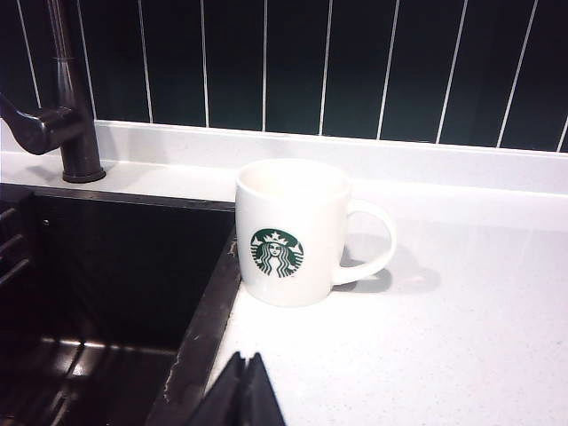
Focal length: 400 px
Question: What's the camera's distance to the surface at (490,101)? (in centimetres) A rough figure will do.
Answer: The surface at (490,101) sits about 51 cm away.

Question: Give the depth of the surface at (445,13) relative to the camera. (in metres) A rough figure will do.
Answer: Around 0.47 m.

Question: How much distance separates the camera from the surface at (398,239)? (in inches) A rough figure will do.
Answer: That's 16 in.

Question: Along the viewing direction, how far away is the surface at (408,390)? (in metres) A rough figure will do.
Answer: It's 0.24 m away.

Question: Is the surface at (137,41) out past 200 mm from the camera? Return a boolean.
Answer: true

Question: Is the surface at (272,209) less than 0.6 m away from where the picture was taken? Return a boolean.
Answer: true

